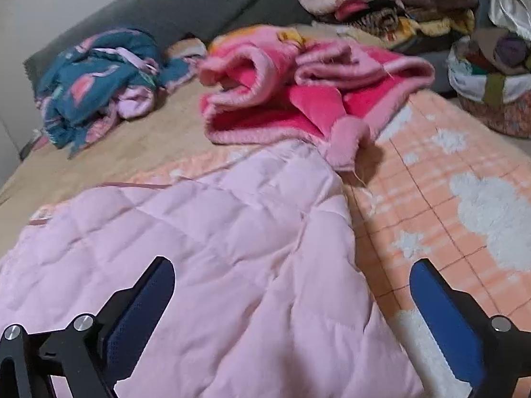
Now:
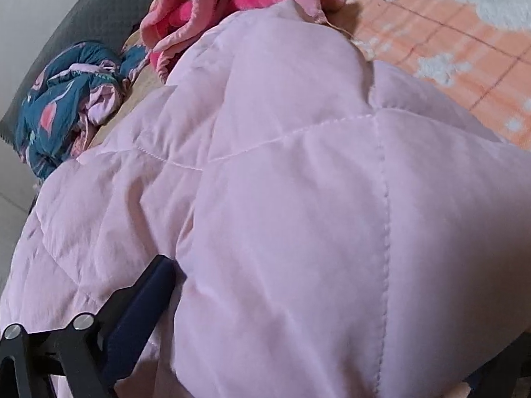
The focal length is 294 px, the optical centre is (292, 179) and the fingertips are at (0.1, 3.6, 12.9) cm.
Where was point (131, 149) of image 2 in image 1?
[203, 242]
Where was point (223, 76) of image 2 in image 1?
[286, 228]
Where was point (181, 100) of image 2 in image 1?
[253, 233]
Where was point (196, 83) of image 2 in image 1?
[265, 225]
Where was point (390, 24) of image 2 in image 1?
[397, 189]
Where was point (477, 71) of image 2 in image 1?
[433, 256]
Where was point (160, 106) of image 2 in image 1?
[231, 221]
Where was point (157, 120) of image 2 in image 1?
[228, 233]
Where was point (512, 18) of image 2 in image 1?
[479, 222]
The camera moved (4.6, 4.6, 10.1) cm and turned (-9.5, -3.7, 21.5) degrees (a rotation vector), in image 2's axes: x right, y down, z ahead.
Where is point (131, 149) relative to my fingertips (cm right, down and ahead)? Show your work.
Match in image 1: (203, 242)
Lens distortion: too large to triangulate
Estimated depth ≈ 13.4 cm
Right of the camera ≈ -8.2 cm
Down from the camera ≈ -1.6 cm
Offset = (right, down, depth) − fingertips = (-8.2, -1.6, 13.4) − (0.1, 3.6, 12.9) = (-8.3, -5.2, 0.5) cm
Is that point where the fingertips would close? no
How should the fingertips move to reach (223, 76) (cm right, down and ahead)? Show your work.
Match in image 1: (286, 228)
Lens distortion: small
Corrected for the turn = (286, 228) rotated by (9.5, 3.7, -21.5) degrees = (314, 175)
Shift in y = 175 − 76 = 99 px
Pixels from centre = 175 − 179 = -4 px
Depth = (focal length × move down − pixels from centre × move ahead) ÷ shift = (294 × 4.6 − (-4) × 10.1) ÷ 99 = (1352.4 − (-40.4)) ÷ 99 = 1392.8 ÷ 99 = 14.1 cm
Right of the camera ≈ -3.5 cm
Down from the camera ≈ -5.3 cm
Offset = (right, down, depth) − fingertips = (-3.5, -5.3, 14.1) − (0.1, 3.6, 12.9) = (-3.6, -8.9, 1.2) cm
Is that point where the fingertips would close? no
